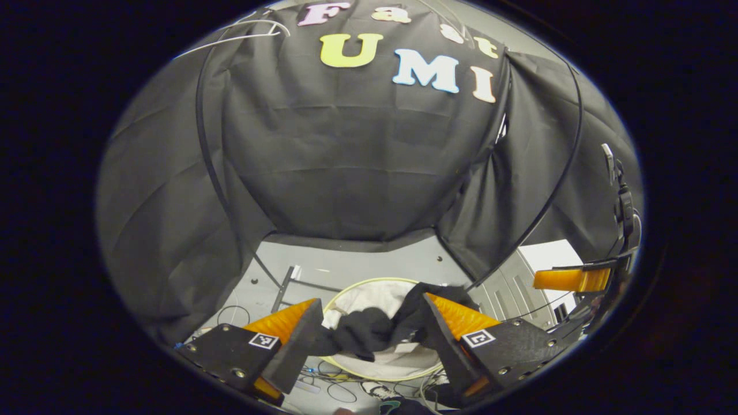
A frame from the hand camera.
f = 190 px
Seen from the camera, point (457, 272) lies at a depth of 104 centimetres.
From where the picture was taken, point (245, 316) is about 70 centimetres away.
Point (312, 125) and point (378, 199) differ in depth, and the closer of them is point (312, 125).
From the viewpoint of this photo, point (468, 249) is 114 centimetres away.
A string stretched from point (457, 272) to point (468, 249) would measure 22 centimetres.
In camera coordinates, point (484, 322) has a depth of 7 centimetres.
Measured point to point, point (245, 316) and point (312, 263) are 60 centimetres apart.
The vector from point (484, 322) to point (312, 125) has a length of 93 centimetres.
